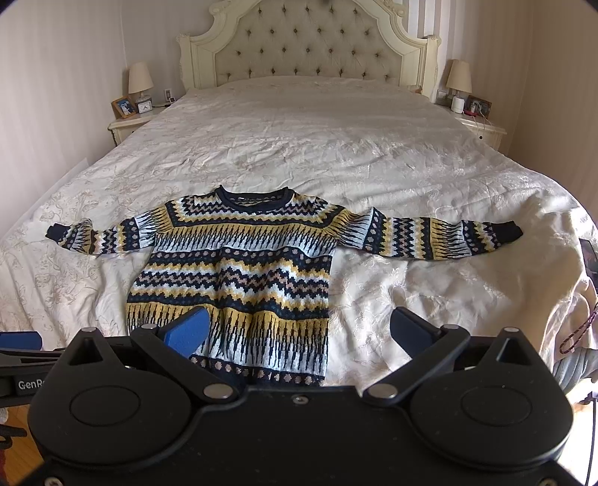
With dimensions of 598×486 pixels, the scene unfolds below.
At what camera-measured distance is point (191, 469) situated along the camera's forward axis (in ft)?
0.11

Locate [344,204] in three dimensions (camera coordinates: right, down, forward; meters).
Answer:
(0.099, -0.097, 0.640)

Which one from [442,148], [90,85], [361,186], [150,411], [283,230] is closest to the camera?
[150,411]

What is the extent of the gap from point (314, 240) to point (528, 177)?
0.65 meters

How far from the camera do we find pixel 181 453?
37mm

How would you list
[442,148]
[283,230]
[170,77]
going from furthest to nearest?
[170,77] > [442,148] > [283,230]

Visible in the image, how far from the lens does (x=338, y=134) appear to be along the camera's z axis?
3.243 feet

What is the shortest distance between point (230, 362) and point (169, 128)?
3.753ft

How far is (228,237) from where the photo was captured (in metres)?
0.54

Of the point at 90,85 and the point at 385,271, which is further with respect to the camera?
the point at 90,85

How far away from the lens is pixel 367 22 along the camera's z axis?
1337 millimetres

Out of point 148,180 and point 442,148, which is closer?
point 148,180

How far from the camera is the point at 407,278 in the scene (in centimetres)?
47.5

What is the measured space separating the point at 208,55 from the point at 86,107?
0.93 m

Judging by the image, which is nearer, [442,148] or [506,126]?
[442,148]

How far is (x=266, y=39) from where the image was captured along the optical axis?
1448 mm

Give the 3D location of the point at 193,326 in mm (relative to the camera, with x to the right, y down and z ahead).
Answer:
(-47, 34, 109)

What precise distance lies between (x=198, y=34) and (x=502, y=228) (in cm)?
209.8

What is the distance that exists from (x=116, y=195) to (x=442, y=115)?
4.932 ft

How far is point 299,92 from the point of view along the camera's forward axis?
4.572ft

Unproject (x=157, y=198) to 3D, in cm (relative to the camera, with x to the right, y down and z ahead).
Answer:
(-38.3, -12.6, 65.8)

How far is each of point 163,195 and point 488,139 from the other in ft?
6.44

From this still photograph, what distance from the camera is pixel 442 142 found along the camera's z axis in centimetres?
96.2
